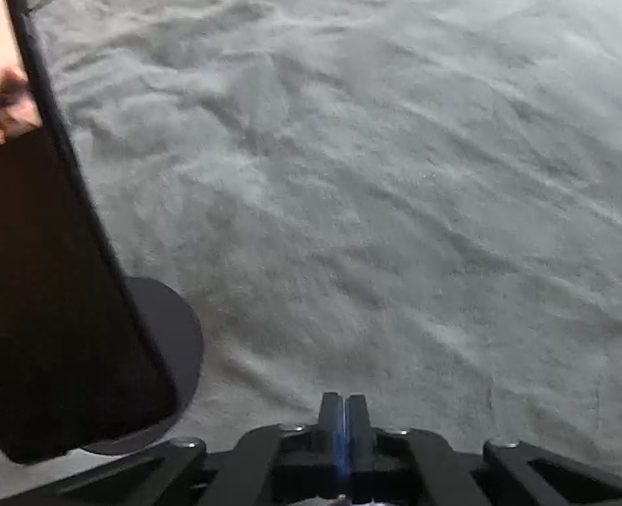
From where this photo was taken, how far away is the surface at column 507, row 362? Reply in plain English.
The camera is 19.7 cm from the surface at column 507, row 362.

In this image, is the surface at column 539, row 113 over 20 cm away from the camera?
Yes

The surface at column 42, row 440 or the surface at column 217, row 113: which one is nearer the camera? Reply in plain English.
That's the surface at column 42, row 440.

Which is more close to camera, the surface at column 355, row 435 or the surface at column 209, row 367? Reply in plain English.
The surface at column 355, row 435 is closer.

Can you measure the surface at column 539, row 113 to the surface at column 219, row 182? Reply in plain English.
About 20.6 cm, straight-line.

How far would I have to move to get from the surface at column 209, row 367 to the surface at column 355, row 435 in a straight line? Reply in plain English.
Approximately 11.9 cm.

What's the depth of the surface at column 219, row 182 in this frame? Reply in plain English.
The surface at column 219, row 182 sits about 27.2 cm away.

